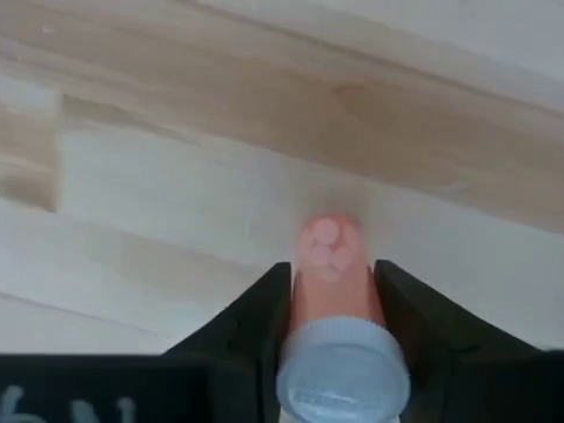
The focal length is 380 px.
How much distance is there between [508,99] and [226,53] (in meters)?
0.086

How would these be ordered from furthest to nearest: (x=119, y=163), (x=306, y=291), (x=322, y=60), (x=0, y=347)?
(x=0, y=347) > (x=119, y=163) > (x=322, y=60) > (x=306, y=291)

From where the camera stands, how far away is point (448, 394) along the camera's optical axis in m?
0.062

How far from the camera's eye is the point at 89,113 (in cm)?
12.8

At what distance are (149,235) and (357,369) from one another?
0.322ft

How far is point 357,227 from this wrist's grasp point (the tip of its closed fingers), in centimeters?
2.7

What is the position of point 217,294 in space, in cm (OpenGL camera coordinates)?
(-2.5, -3.3, -15.0)

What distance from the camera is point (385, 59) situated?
0.111 metres

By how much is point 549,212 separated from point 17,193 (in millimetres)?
189

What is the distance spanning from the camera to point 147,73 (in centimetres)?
12.1

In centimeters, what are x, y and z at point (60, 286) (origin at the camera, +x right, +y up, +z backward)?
(-9.1, -3.1, -15.7)

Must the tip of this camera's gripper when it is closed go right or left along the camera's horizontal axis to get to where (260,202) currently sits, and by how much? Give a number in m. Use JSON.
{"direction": "left", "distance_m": 0.021}

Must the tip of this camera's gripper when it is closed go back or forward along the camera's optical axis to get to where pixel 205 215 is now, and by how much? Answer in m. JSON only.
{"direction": "forward", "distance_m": 0.029}

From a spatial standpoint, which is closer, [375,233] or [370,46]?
[370,46]

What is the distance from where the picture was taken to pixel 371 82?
0.373 feet

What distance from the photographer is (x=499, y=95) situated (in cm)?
11.1

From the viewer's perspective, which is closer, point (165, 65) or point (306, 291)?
point (306, 291)

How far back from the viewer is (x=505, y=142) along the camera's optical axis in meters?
0.115

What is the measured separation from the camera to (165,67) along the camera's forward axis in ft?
0.391

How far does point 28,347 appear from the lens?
173mm

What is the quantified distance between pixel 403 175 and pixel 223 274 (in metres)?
0.075

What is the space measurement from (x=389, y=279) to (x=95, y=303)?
12.6 centimetres

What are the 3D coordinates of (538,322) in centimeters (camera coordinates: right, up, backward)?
(9.7, -4.2, -13.8)

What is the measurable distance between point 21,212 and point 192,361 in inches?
5.67

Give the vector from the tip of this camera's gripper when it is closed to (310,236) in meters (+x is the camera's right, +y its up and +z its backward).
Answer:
(-0.004, 0.011, -0.016)

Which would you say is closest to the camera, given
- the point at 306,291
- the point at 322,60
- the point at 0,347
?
the point at 306,291

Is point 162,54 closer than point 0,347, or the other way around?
point 162,54
